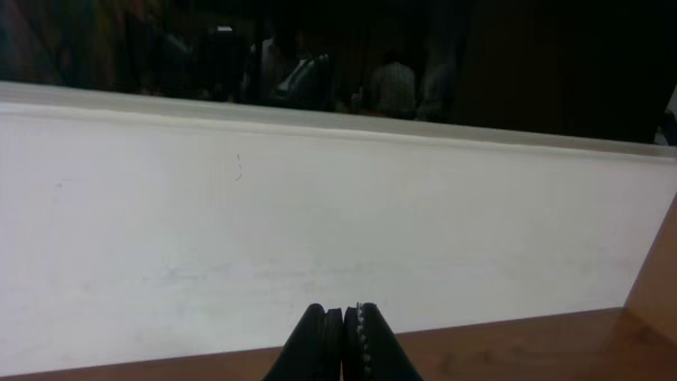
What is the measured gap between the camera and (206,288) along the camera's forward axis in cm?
52.4

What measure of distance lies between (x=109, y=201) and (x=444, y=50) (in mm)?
553

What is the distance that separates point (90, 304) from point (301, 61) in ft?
1.488

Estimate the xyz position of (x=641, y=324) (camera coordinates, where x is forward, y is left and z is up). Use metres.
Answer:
(0.803, -0.684, -0.302)

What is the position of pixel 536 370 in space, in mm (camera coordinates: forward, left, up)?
(628, -349, -317)

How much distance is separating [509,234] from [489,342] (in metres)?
0.210

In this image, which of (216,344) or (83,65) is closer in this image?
(83,65)

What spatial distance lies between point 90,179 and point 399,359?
0.476 m

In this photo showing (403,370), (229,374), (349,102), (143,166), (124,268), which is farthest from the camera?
(349,102)

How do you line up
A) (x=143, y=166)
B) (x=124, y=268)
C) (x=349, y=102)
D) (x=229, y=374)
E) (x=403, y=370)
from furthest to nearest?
(x=349, y=102)
(x=229, y=374)
(x=124, y=268)
(x=143, y=166)
(x=403, y=370)

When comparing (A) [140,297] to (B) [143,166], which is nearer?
(B) [143,166]

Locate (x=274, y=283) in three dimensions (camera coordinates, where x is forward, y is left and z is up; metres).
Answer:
(0.554, 0.096, -0.142)

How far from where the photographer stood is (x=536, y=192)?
0.639 m

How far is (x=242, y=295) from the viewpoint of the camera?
54.5 centimetres

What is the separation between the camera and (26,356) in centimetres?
48.8

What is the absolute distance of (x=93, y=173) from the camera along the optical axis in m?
0.428

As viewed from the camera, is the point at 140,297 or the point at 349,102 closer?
the point at 140,297

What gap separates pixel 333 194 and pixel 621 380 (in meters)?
0.619

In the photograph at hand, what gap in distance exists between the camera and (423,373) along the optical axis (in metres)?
0.587

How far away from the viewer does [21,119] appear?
0.390 m

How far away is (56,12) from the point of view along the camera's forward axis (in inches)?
18.54

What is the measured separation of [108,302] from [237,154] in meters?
0.271

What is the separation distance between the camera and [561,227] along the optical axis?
0.690 meters
